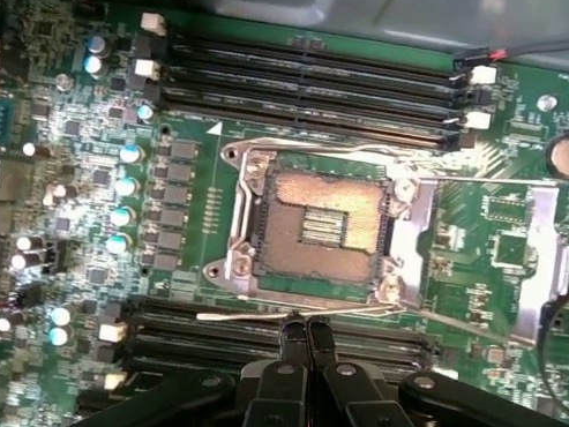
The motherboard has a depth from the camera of 208 mm.
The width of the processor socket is 55 mm.
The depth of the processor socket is 210 mm.
